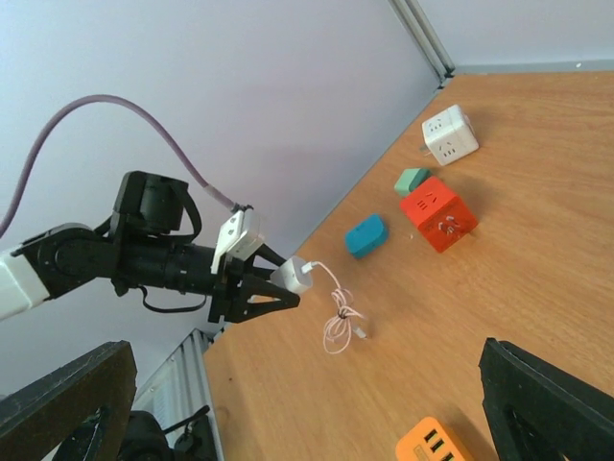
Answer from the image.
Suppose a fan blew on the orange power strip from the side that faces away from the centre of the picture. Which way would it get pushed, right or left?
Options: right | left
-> left
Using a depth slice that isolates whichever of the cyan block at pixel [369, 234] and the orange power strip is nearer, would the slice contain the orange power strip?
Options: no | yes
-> yes
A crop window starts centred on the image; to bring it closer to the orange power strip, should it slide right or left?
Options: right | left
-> right
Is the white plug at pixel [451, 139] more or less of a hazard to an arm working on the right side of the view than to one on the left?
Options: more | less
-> more
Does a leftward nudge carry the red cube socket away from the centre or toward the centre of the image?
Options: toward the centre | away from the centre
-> toward the centre
